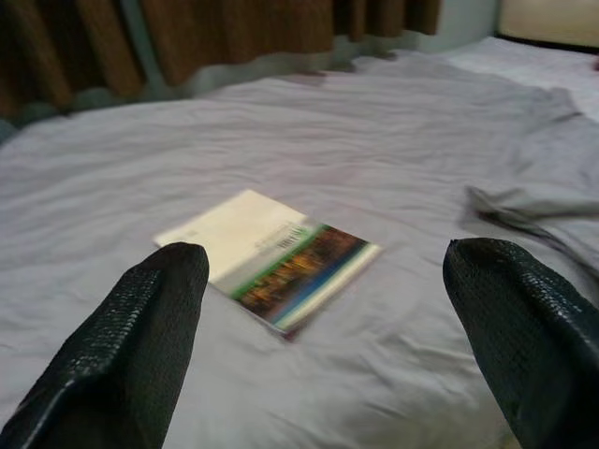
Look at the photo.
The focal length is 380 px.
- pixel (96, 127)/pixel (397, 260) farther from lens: pixel (96, 127)
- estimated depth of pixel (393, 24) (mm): 1124
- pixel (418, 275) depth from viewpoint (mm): 479
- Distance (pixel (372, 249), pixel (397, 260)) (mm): 38
